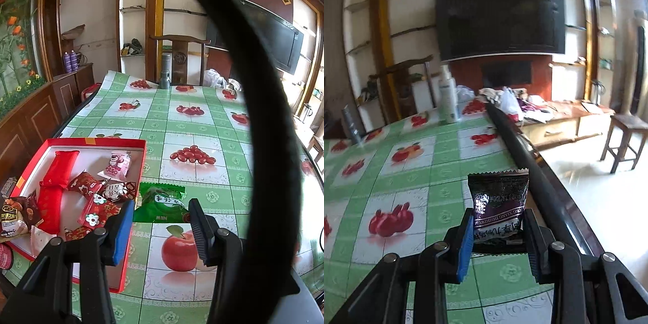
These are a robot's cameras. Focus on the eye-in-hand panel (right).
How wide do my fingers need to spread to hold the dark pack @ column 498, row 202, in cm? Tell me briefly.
The dark pack @ column 498, row 202 is roughly 3.6 cm across.
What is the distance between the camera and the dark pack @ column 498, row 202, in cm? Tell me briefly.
The dark pack @ column 498, row 202 lies at roughly 11.6 cm from the camera.
